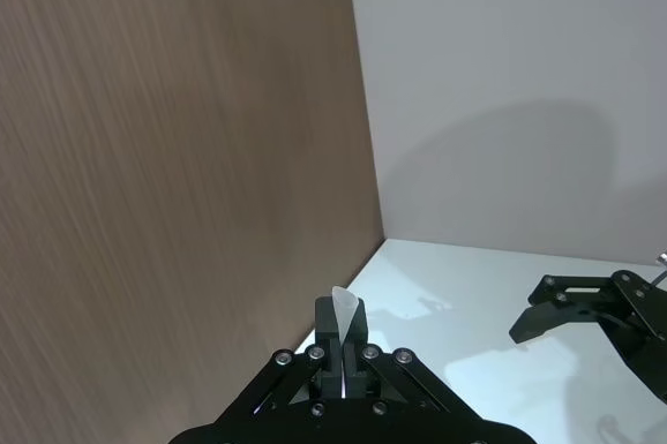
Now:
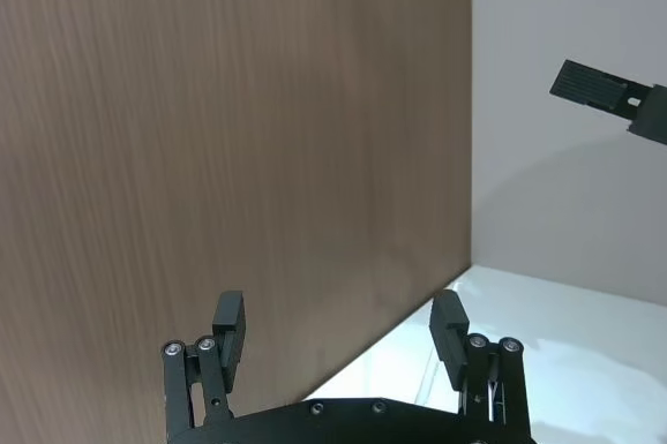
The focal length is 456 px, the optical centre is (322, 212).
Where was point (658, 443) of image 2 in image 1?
[557, 402]
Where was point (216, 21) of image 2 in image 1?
[49, 63]
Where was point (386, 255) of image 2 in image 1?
[297, 256]
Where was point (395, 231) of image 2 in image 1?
[303, 230]
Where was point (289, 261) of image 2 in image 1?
[192, 296]
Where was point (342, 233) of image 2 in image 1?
[246, 250]
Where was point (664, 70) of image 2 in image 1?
[537, 40]
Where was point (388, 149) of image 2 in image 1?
[282, 151]
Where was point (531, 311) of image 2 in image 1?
[443, 282]
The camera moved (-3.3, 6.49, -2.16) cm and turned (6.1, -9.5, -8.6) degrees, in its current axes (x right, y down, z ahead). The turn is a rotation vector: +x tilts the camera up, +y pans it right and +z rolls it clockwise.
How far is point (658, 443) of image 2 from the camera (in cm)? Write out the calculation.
Match in image 1: (557, 402)
Lens distortion: small
Corrected for the turn = (557, 402) rotated by (-6.1, 9.5, 8.6) degrees = (639, 532)
Disparity in y = 532 - 443 = 89 px
Pixels from centre = 532 - 212 = 320 px
Depth = (focal length × move down - pixels from centre × move ahead) / disparity = (456 × 6.49 - 320 × (-2.16)) / 89 = (2959.44 - (-691.2)) / 89 = 3650.64 / 89 = 41.0 cm
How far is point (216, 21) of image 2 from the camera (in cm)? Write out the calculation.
Match in image 1: (49, 63)
Lens distortion: small
Corrected for the turn = (49, 63) rotated by (-6.1, 9.5, 8.6) degrees = (168, 94)
Disparity in y = 94 - 21 = 73 px
Pixels from centre = 94 - 212 = -118 px
Depth = (focal length × move down - pixels from centre × move ahead) / disparity = (456 × 6.49 - (-118) × (-2.16)) / 73 = (2959.44 - 254.88) / 73 = 2704.56 / 73 = 37.0 cm
